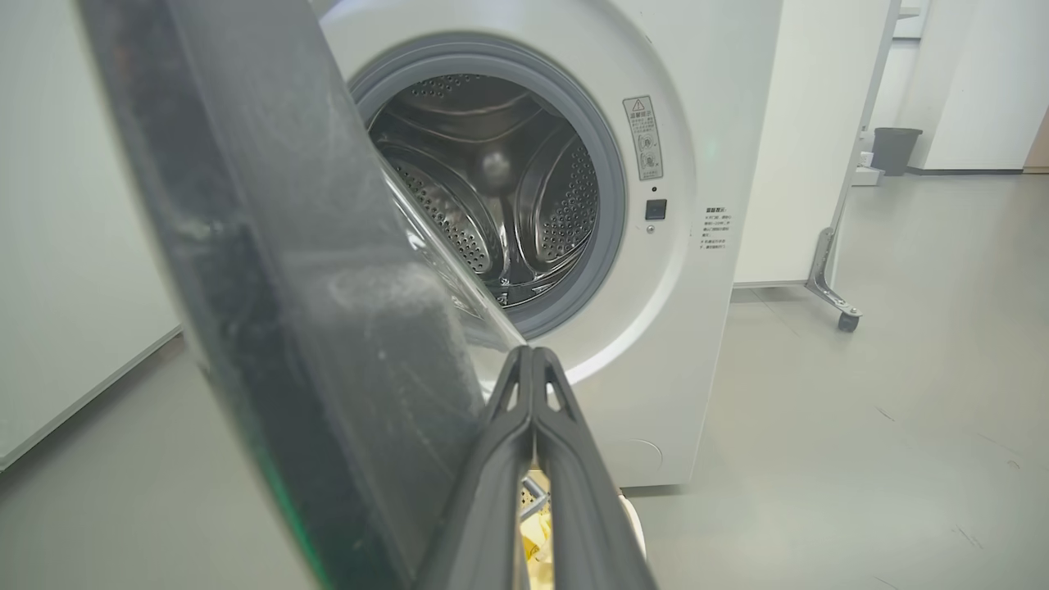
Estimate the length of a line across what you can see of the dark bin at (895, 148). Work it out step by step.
True size ≈ 30.6 cm
Endpoints: (893, 175), (897, 128)
Apparent size = √((897 − 893)² + (175 − 128)²) = 47 px
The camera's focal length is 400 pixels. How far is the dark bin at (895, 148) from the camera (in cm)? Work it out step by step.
Depth = focal length × true size ÷ apparent size = 400 × 30.6 ÷ 47 = 260.4 cm
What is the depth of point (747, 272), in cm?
115.7
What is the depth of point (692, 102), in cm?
37.4
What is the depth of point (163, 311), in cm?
108.7
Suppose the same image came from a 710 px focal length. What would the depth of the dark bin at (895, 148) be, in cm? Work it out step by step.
Depth = focal length × true size ÷ apparent size = 710 × 30.6 ÷ 47 = 462.3 cm
